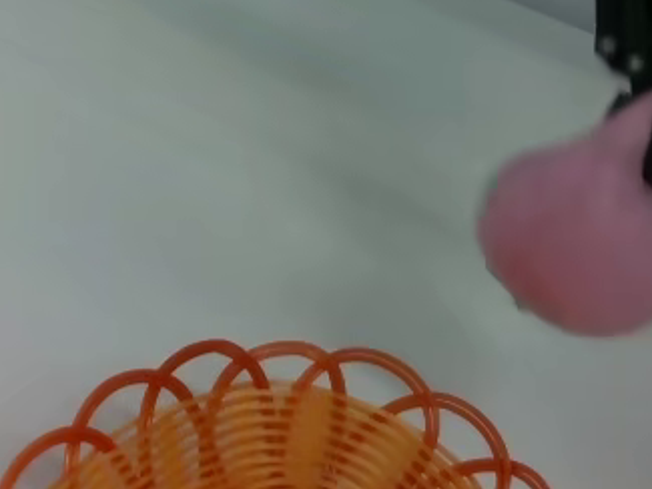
Q: I need to know which is nearer the camera, the point at column 81, row 91 or the point at column 163, row 227.
A: the point at column 163, row 227
Q: From this vantage point, how far off is the point at column 510, row 153 in mm?
A: 608 mm
Q: camera to the point at column 309, row 373 distance pls
Answer in mm.
A: 353 mm
Q: Which one is closer up, the point at column 147, row 335 or the point at column 488, row 303?
A: the point at column 147, row 335
Q: Depth of the point at column 388, row 269 from the viewer in mm?
A: 481 mm
